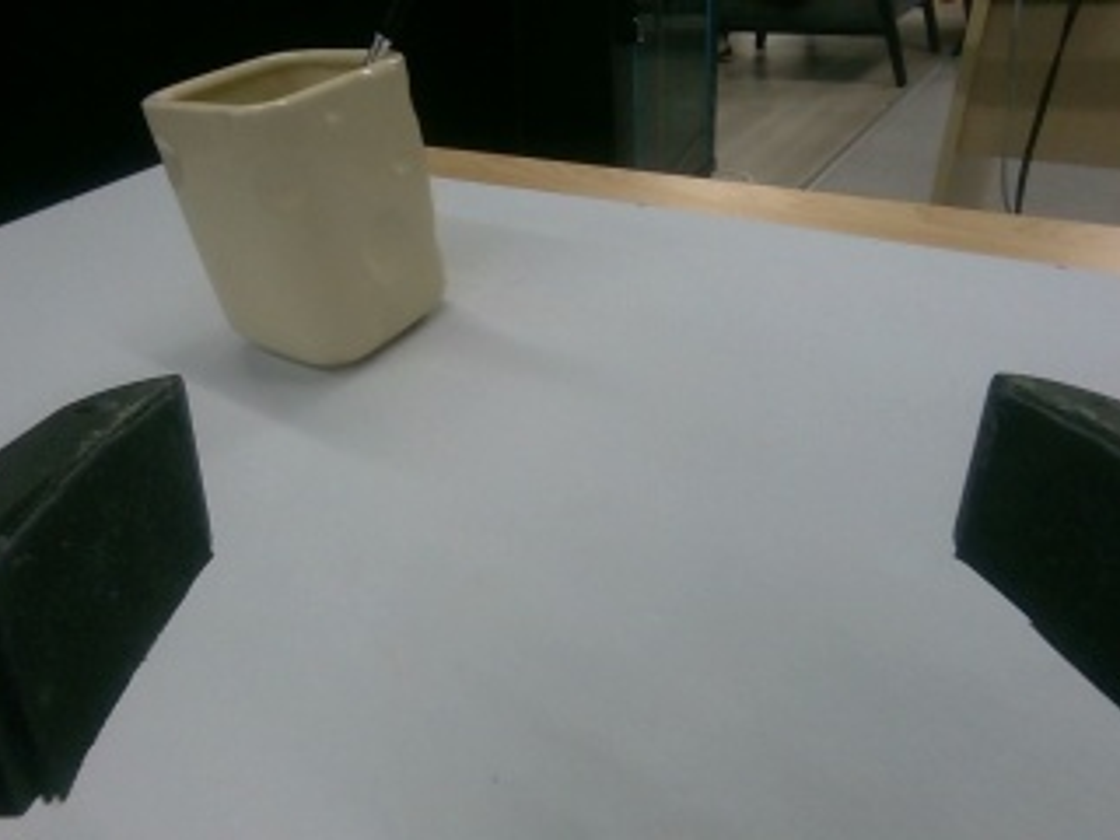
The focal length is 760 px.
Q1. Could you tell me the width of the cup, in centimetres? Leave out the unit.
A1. 9.6

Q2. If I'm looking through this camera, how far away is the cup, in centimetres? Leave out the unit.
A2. 25.7

